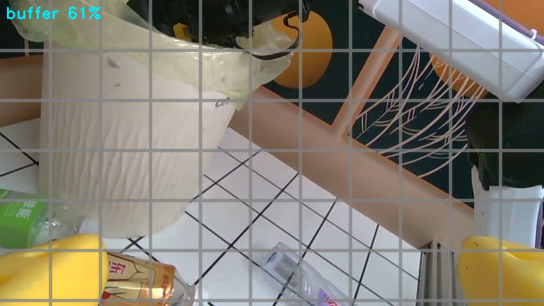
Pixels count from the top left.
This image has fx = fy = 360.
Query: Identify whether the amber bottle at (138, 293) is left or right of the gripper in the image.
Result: That's left.
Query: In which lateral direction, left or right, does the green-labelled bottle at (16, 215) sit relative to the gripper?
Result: Left, that's it.
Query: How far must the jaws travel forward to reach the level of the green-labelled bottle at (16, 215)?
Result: Close to 232mm.
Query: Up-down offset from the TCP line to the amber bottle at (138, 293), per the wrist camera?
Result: 247mm down.
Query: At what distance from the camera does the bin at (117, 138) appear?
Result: About 392mm.
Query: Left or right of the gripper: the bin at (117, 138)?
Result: I'm going with left.
